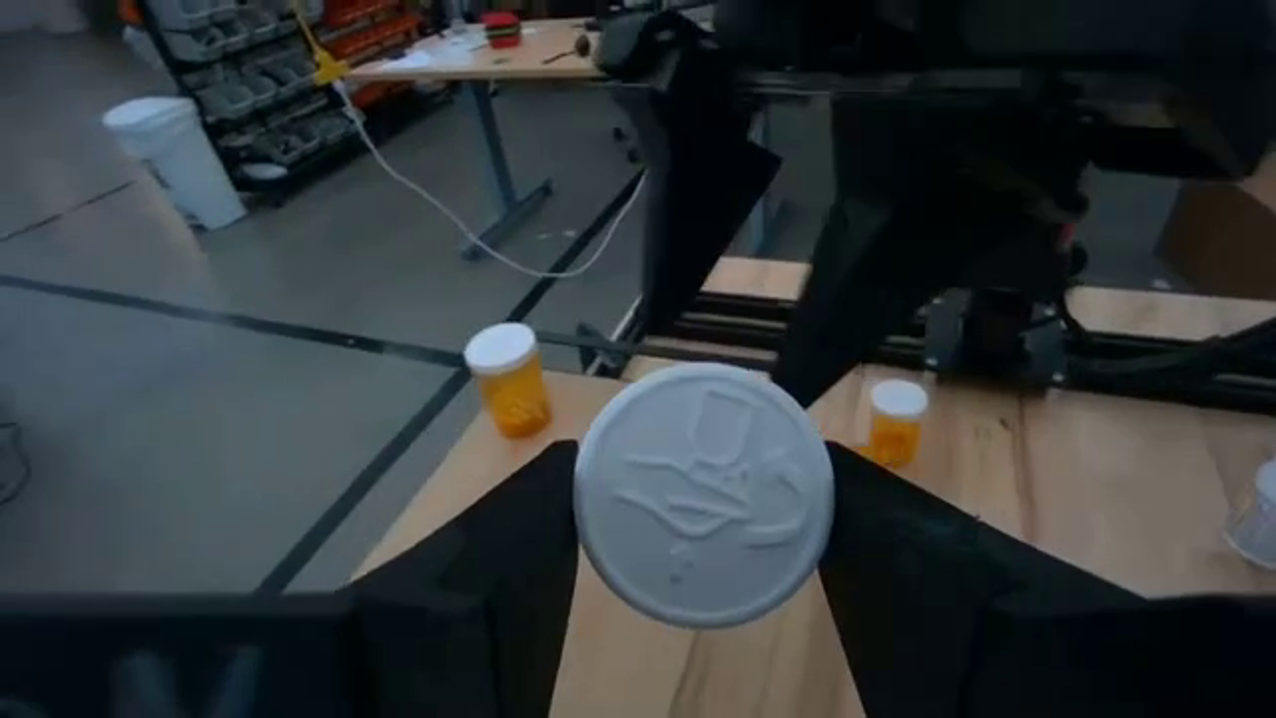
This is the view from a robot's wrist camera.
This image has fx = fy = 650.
For the white cap located at column 702, row 461, the width is 3.6 centimeters.
